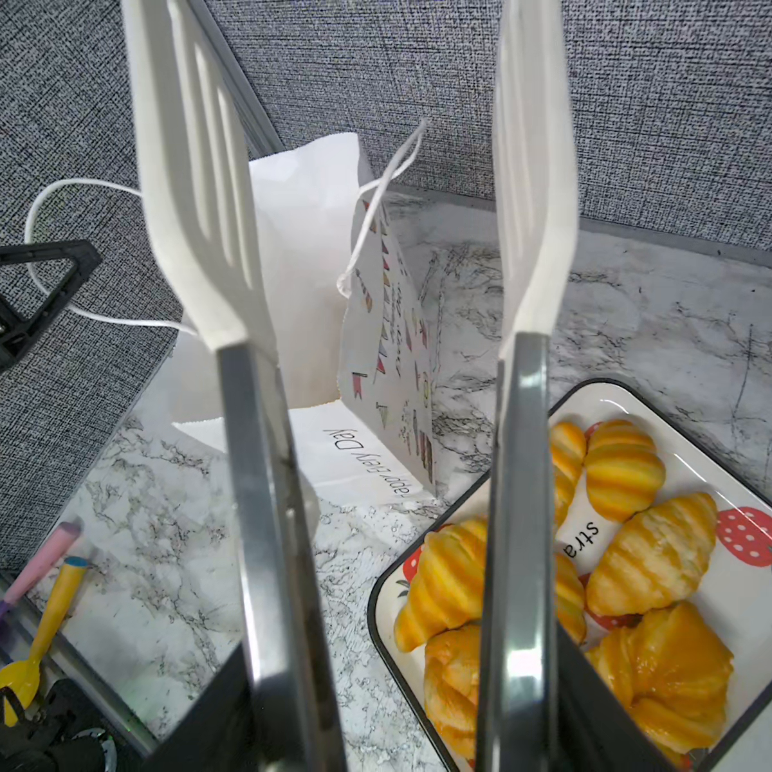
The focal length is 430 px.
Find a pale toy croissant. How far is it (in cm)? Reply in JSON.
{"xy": [654, 561], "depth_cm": 36.2}
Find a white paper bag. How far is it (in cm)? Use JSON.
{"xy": [354, 344], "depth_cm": 26.5}
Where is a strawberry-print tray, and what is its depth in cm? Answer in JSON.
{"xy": [770, 599], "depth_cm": 36.8}
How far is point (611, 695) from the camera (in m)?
0.068
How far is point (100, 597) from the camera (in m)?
0.531
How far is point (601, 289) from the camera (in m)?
0.528
